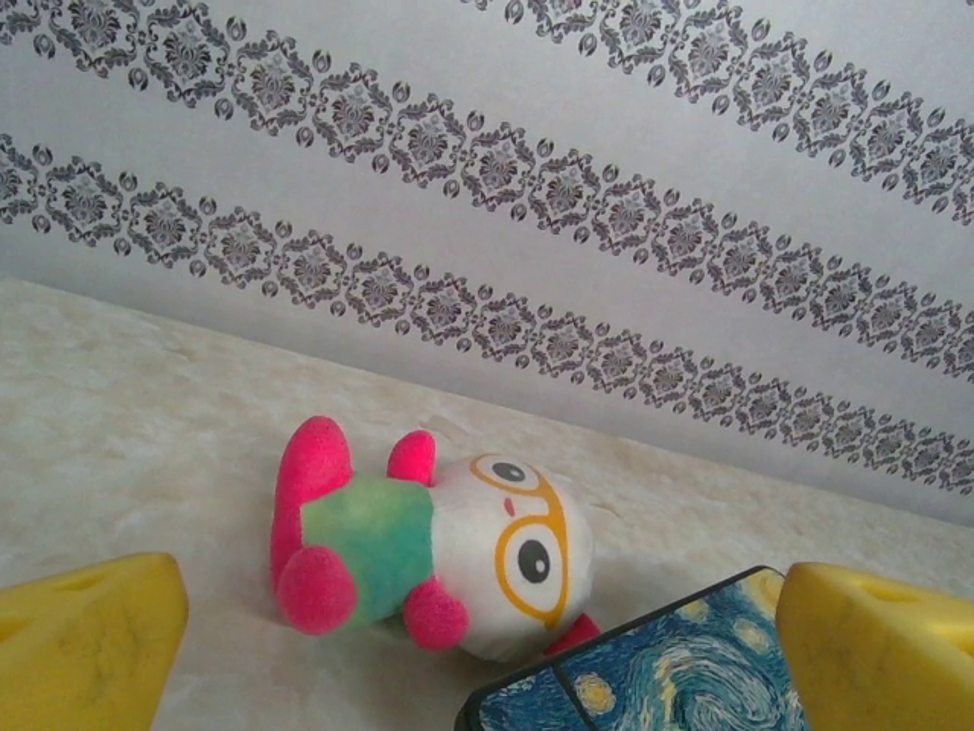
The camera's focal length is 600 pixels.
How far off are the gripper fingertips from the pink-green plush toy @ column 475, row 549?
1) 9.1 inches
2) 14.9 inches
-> 1
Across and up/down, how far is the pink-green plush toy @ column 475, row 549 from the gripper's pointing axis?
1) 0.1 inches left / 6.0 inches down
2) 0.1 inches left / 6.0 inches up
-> 1
